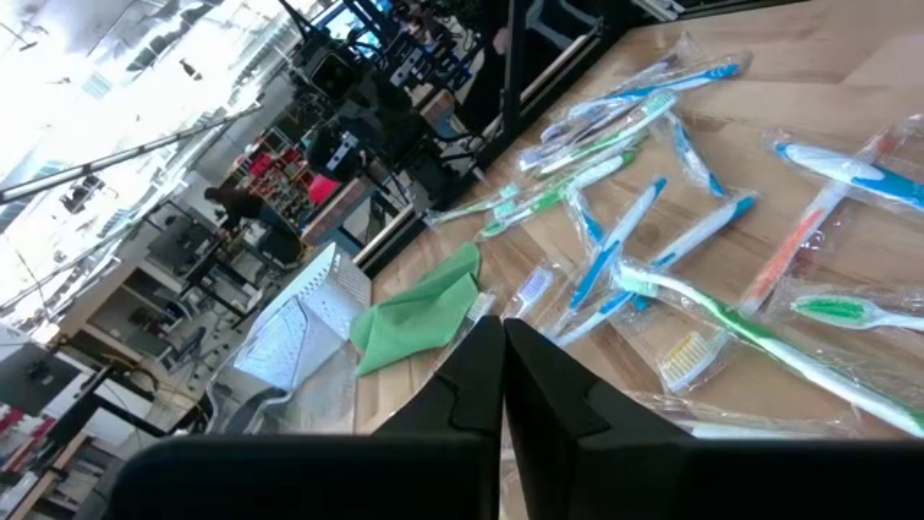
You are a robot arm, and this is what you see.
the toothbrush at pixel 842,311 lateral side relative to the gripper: right
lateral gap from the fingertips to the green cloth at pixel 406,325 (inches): left 3
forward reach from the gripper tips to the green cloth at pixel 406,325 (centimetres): 34
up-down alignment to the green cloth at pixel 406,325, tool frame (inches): down 7
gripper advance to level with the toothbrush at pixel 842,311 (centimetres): 10
